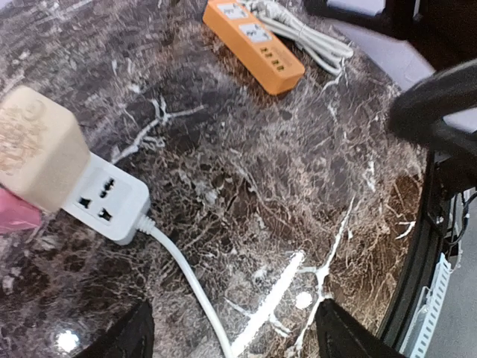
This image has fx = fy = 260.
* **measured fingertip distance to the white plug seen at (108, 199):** 0.127 m
